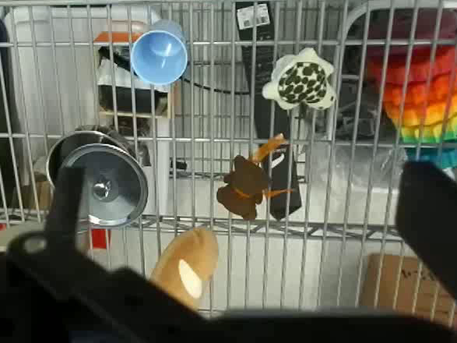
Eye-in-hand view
<question>To have a horizontal scan of the image reach the lid before the turtle toy at [303, 81], should it begin at the right or left edge?</question>
<answer>left</answer>
<question>Mirror the photo across its vertical centre line. From the turtle toy at [303, 81], which way is the loaf now, right or left?</question>
<answer>right</answer>
<question>If a horizontal line sweeps up the photo from its bottom edge, which would it touch first, the lid or the loaf?</question>
<answer>the loaf</answer>
<question>Which way, left or right, should the pot at [63, 150] be pushed, as seen from the camera, to bring it to the middle of the picture?</question>
<answer>right</answer>
<question>Which way does the blue cup travel if it's shoved inward, toward the photo's middle, left or right?</question>
<answer>right</answer>
<question>To give the loaf more sideways clearance from the lid, which way should the loaf be slid in the image, left or right?</question>
<answer>right</answer>
